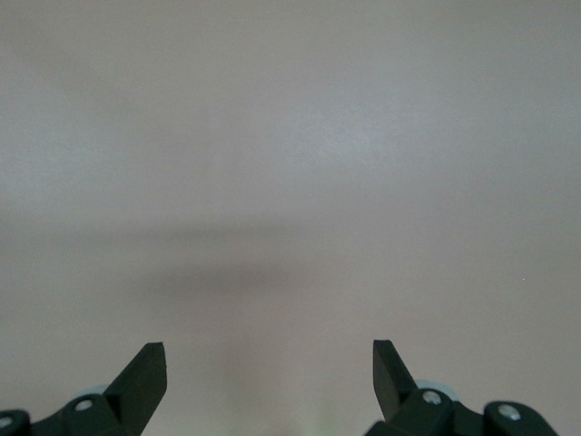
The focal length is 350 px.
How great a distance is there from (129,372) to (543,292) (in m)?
0.734

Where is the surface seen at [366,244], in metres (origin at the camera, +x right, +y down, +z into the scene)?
(0.133, 0.046, 0.638)

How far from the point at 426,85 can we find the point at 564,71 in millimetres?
230

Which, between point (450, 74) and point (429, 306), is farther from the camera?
point (429, 306)

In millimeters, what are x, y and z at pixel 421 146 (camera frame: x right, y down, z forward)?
(225, -127, 611)

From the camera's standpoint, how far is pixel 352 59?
23.39 inches

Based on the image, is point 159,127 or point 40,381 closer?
point 159,127

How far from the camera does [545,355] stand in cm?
65.5

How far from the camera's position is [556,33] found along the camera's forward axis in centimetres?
57.7

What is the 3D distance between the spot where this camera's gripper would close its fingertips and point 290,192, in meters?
0.479

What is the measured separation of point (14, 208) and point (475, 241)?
0.850 meters

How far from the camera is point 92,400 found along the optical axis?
0.107 m

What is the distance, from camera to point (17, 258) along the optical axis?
0.662m

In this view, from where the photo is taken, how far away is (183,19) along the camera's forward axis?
0.594 m

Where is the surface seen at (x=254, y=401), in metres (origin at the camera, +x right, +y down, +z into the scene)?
(-0.075, 0.358, 0.688)

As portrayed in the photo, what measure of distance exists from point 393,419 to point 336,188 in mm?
551

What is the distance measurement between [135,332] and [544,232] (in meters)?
0.781

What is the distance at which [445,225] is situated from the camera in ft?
2.061

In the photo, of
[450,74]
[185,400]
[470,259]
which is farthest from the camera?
[185,400]

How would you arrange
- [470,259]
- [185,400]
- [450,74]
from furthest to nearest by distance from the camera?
1. [185,400]
2. [470,259]
3. [450,74]

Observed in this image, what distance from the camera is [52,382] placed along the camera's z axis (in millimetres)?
695

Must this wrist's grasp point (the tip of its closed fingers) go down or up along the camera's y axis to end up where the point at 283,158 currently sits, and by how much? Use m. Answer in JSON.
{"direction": "up", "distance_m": 0.167}

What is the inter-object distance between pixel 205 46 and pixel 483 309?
68.5cm

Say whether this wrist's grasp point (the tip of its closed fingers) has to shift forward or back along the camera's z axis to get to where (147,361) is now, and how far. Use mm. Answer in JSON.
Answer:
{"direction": "back", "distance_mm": 30}

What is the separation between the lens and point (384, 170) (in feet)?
2.032

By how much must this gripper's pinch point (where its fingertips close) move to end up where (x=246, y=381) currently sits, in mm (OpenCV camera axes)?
(-80, 257, 519)

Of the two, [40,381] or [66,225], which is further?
[40,381]
